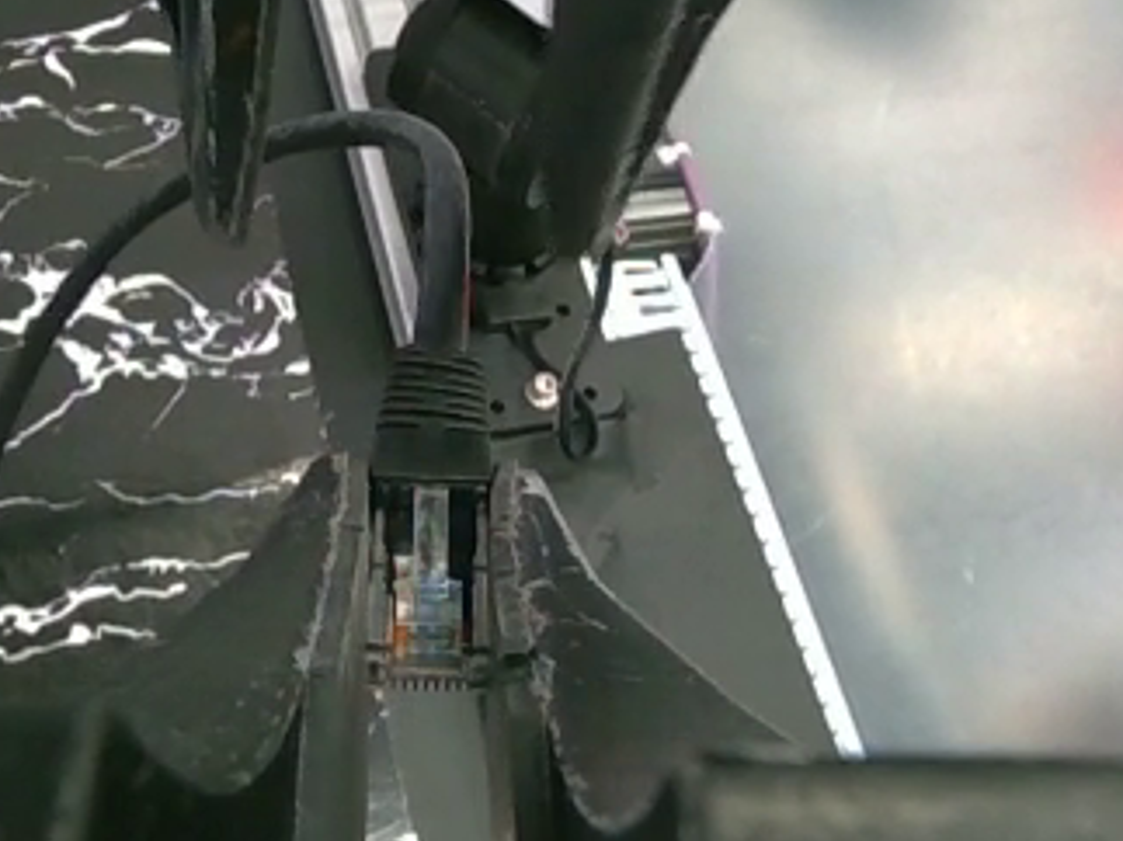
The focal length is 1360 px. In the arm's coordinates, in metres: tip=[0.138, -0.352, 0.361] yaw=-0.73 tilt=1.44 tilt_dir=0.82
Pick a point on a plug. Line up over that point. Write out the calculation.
Plug: at (429, 450)
Going straight down, the gripper lands at: (436, 507)
Error right in the picture ≈ -0.002 m
Error up in the picture ≈ 0.002 m
Picture right, in the arm's axes = (cos(yaw), sin(yaw)) = (cos(-0.73), sin(-0.73)) = (0.745, -0.667)
Picture up, in the arm's axes = (-sin(yaw), cos(yaw)) = (0.667, 0.745)
Move = error right × picture right + error up × picture up = -0.002 × (0.745, -0.667) + 0.002 × (0.667, 0.745) = (0.000, 0.003) m
Goal = tip + move = (0.138, -0.352) + (0.000, 0.003) = (0.138, -0.349) m
Distance to move = √(0.000² + 0.003²) = 0.003 m
Lined up before the move (within 0.02 m)? 0.003 < 0.02, so yes
